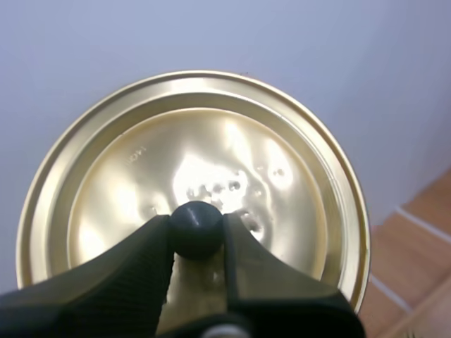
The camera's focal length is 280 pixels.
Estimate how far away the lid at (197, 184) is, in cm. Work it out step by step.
Real span ~ 16.5 cm
Opposite edges: (36, 173), (362, 196)
Span in the image = sqrt((362 - 36)**2 + (196 - 173)**2) = 327 px
Distance = focal length * real span / span in the image = 280 * 16.5 / 327 = 14.1 cm
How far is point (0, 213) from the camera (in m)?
0.225
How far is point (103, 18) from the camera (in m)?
0.208
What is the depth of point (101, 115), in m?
0.145
